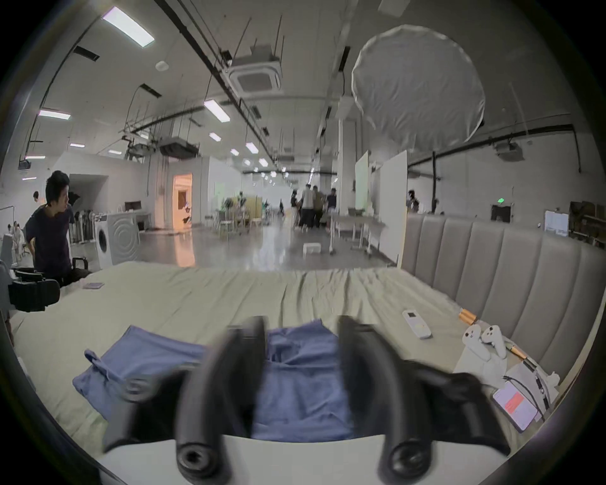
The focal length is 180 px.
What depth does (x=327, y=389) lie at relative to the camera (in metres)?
0.280

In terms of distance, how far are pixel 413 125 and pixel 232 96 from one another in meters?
4.448

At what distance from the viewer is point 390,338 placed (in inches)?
16.63

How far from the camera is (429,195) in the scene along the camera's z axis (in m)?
7.277

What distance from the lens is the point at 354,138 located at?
5465 mm

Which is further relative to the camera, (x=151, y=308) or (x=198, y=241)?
(x=198, y=241)

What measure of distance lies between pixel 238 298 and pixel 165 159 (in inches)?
334.28

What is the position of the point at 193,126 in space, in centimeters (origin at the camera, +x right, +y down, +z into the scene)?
(-441.6, -466.8, 533.6)

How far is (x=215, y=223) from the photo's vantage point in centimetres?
590.9

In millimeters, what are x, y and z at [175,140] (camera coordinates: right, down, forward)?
(-4614, -3690, 4678)

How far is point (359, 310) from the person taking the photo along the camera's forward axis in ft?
1.927

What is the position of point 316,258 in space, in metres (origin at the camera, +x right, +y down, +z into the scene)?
(0.229, 0.281, 3.170)

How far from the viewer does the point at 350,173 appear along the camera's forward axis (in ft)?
18.654

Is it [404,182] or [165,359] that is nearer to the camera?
[165,359]

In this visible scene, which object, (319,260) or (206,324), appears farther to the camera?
(319,260)

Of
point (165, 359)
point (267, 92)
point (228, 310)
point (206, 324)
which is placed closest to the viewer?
point (165, 359)

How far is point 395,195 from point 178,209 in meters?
7.818

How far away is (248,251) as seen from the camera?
3.565 m

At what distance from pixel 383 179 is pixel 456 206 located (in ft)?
19.963

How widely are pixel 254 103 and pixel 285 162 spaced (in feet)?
10.057

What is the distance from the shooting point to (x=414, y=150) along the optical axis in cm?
95.4

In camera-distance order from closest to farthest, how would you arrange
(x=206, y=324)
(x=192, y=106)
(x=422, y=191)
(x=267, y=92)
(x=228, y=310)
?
1. (x=206, y=324)
2. (x=228, y=310)
3. (x=267, y=92)
4. (x=192, y=106)
5. (x=422, y=191)

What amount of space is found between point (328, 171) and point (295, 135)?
2.288 meters
